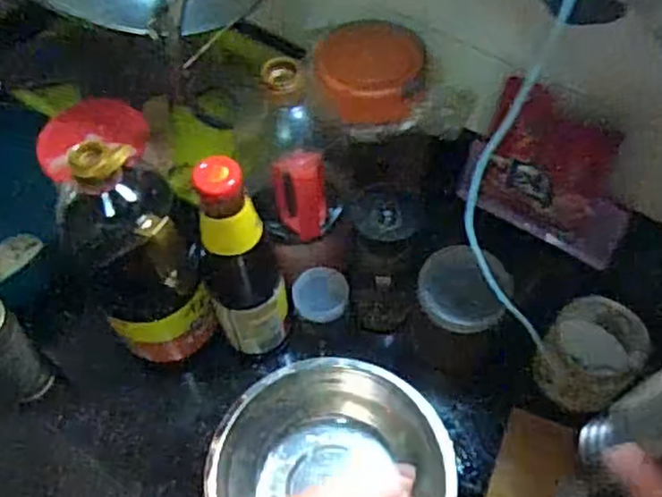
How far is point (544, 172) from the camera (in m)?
0.719
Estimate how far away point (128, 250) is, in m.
0.551
